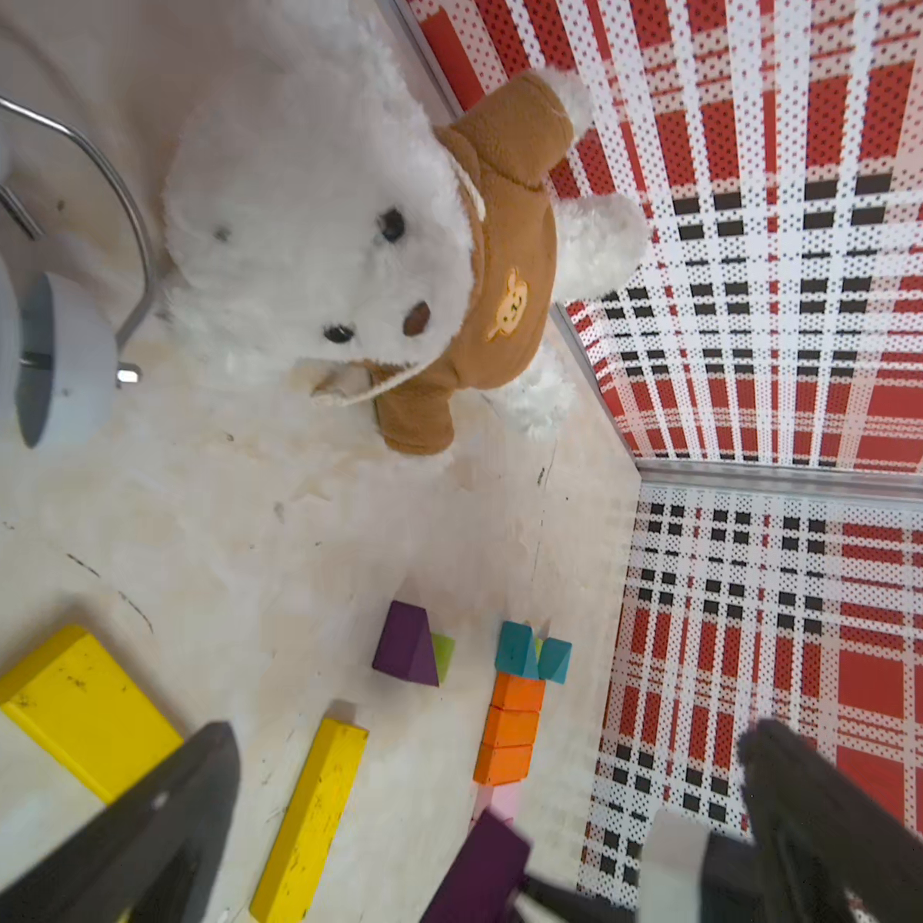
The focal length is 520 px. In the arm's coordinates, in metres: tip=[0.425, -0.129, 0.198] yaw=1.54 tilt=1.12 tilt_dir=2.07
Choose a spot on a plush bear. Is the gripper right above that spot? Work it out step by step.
Plush bear: at (302, 239)
Going straight down, the gripper lands at: (45, 610)
Gap right in the image ≈ 0.040 m
Gap up in the image ≈ 0.121 m
Image right, in the arm's axes = (cos(yaw), sin(yaw)) = (cos(1.54), sin(1.54)) = (0.031, 1.000)
Image up, in the arm's axes = (-sin(yaw), cos(yaw)) = (-1.000, 0.031)
Move = gap right * image right + gap up * image up = 0.040 * (0.031, 1.000) + 0.121 * (-1.000, 0.031) = (-0.120, 0.044) m
Goal = tip + move = (0.425, -0.129) + (-0.120, 0.044) = (0.305, -0.085) m
Distance to move = sqrt((-0.120)^2 + 0.044^2) = 0.128 m
Lined up (within 0.02 m)? 0.128 >= 0.02, so no
